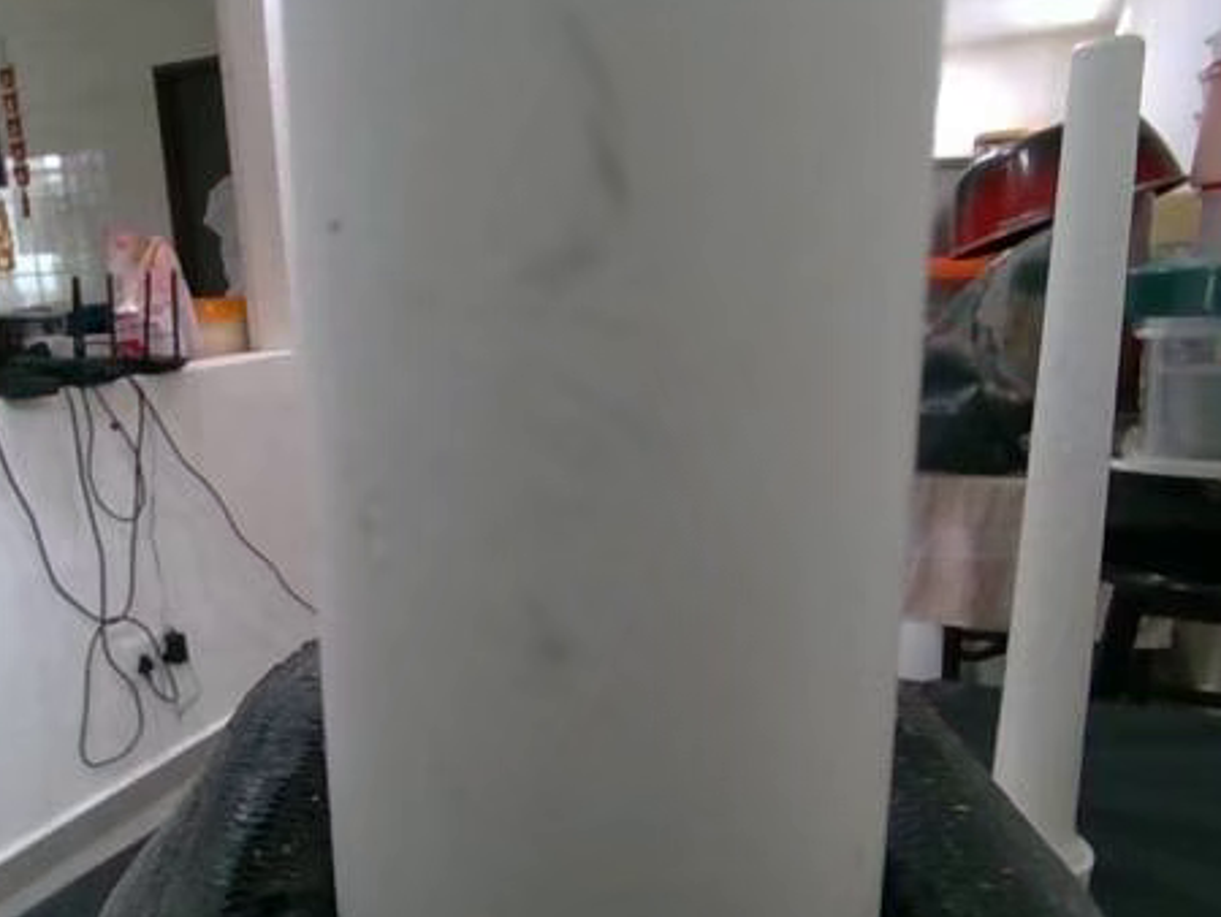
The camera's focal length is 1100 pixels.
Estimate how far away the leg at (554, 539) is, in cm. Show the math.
Real size ≈ 3.3 cm
Endpoints: (324, 539), (904, 539)
Size in the image = 904 - 324 = 580 px
Distance from the camera = focal length · real size / size in the image = 1100 · 3.3 / 580 = 6.3 cm
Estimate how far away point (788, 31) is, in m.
0.058
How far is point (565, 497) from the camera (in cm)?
5.9
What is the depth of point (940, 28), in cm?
6.2
